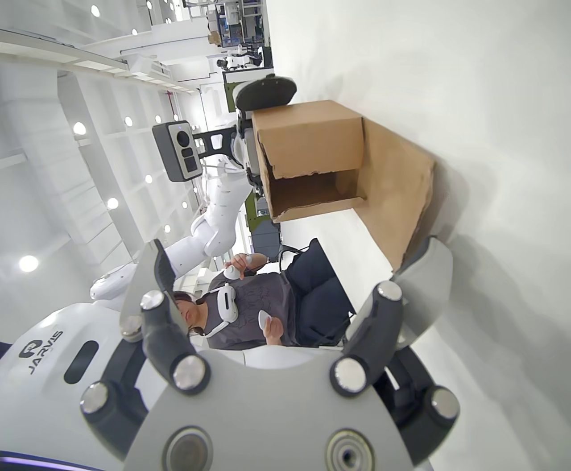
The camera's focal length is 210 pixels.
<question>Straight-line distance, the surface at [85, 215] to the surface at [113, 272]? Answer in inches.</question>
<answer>200.6</answer>
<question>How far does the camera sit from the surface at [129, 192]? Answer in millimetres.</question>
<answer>5300</answer>
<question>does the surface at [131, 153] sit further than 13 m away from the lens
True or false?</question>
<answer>false</answer>
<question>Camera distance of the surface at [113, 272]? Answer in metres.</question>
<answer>0.523</answer>
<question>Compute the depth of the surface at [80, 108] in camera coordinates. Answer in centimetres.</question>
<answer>424.7</answer>
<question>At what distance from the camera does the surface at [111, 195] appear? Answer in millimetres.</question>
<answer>5038</answer>
